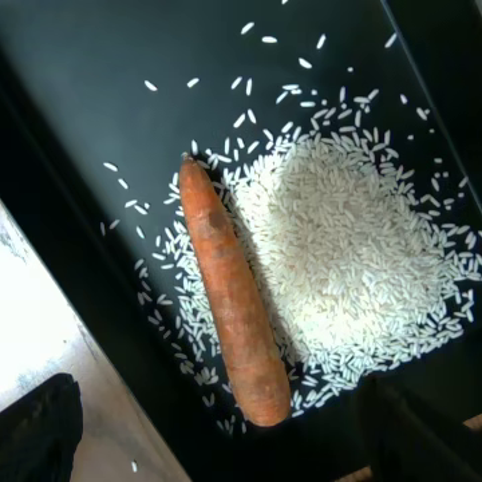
Input: How far does the TCP still need to travel forward to reach the level of the black tray near 38,126, in mm? Number only.
Output: 136
Input: right of the claw: the black tray near 38,126?
Output: no
Input: To get the black tray near 38,126 straight ahead of the gripper, up or down in its camera view?
Output: up
